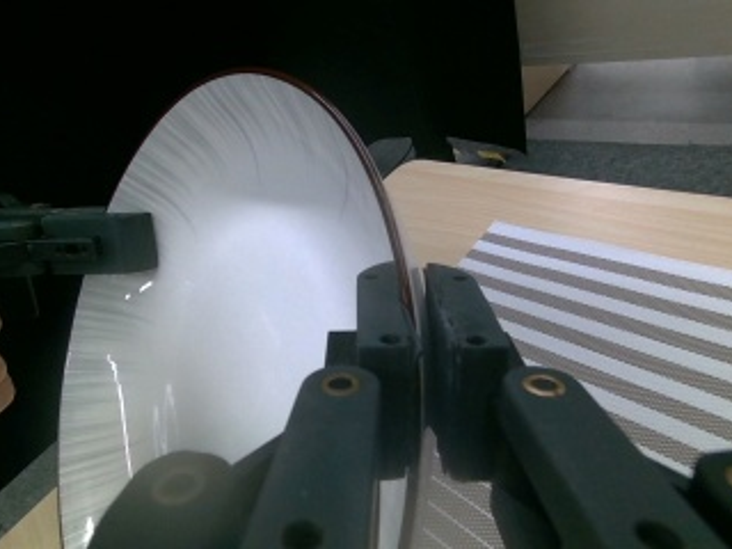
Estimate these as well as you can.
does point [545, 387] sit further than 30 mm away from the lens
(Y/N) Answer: Y.
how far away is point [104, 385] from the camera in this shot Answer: 208 mm.
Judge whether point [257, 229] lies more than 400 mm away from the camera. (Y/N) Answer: N.
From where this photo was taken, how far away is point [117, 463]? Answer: 198 mm.
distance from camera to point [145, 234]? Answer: 200 mm.
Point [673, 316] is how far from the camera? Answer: 304 mm.
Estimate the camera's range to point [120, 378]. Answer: 209 mm.
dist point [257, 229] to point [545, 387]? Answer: 133 mm.
